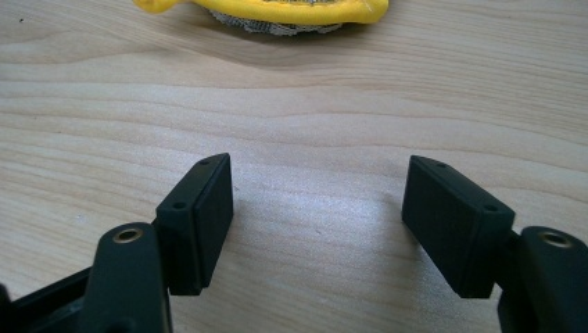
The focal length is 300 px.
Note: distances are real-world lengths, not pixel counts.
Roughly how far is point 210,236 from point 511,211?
0.221 feet

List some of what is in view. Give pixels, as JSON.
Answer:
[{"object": "yellow-rimmed scrubber", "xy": [278, 13]}]

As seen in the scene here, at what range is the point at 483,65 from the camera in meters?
0.14

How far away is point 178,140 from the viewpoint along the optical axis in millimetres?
124

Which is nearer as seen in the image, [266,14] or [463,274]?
[463,274]

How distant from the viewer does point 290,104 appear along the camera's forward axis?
0.13 m

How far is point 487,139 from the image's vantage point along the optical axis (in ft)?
0.41

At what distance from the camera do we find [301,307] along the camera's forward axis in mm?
96

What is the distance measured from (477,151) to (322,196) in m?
0.07

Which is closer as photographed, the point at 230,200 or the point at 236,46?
the point at 230,200

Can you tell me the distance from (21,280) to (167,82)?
9.1 centimetres

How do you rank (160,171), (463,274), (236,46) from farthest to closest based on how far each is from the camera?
(236,46) → (160,171) → (463,274)

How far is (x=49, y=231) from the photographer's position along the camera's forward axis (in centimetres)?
10.7

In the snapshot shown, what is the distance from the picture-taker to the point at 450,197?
0.239 feet

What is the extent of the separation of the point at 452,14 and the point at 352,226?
134 millimetres

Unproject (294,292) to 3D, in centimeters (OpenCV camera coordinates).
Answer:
(0.0, 4.1, 9.8)

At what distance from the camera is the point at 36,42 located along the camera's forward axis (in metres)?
0.15

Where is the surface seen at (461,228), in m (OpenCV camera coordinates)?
(0.039, 0.014, 0.069)
